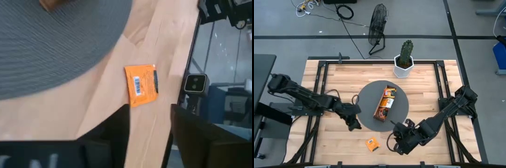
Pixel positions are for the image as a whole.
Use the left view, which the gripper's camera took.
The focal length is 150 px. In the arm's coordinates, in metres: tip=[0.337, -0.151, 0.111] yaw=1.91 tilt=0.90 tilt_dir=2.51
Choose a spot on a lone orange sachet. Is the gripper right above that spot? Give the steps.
Lone orange sachet: pixel (142, 86)
Where the gripper would land: (82, 108)
Offset right in the picture: about 0.102 m
Offset up in the picture: about 0.035 m
Picture right, in the arm's axes = (cos(yaw), sin(yaw)) = (cos(1.91), sin(1.91)) = (-0.333, 0.943)
Picture up, in the arm's axes = (-sin(yaw), cos(yaw)) = (-0.943, -0.333)
Move = offset right * picture right + offset up * picture up = 0.102 * (-0.333, 0.943) + 0.035 * (-0.943, -0.333) = (-0.067, 0.085) m
Goal = tip + move = (0.337, -0.151) + (-0.067, 0.085) = (0.270, -0.066) m
Distance to move = sqrt((-0.067)^2 + 0.085^2) = 0.108 m
Lined up (within 0.02 m)? 0.108 >= 0.02, so no
